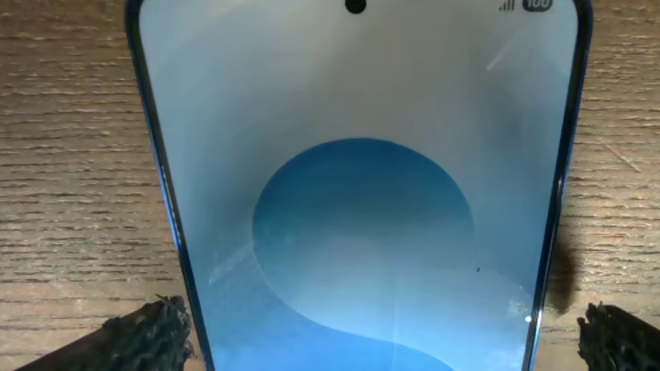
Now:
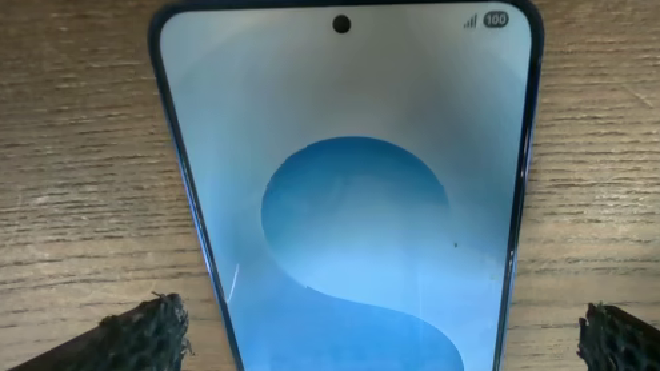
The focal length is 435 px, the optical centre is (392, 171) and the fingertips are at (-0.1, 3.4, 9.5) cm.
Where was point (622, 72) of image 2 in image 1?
[606, 133]
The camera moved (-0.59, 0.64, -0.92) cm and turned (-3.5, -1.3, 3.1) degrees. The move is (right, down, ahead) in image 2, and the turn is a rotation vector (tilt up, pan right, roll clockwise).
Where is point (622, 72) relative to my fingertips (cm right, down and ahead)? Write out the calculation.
In image 1: (606, 133)
Lens distortion: small
Without the rotation = (606, 133) rotated by (3.5, 1.3, -3.1) degrees = (617, 93)
Parallax in y = 93 - 72 = 21 px
Pixels from centre = 93 - 171 = -78 px
Depth = (focal length * move down - pixels from centre * move ahead) / parallax = (435 * 0.64 - (-78) * (-0.92)) / 21 = (278.4 - 71.76) / 21 = 206.64 / 21 = 9.8 cm
Right of the camera = (x - centre x) * depth / focal length = (622 - 392) * 9.8 / 435 = 5.2 cm
Down from the camera = (y - centre y) * depth / focal length = (72 - 171) * 9.8 / 435 = -2.2 cm
From the fingertips = (right, down, depth) - fingertips = (5.2, -2.2, 9.8) - (-0.1, 3.4, 9.5) = (5.3, -5.6, 0.3) cm
Would closing now pinch that exact spot? no
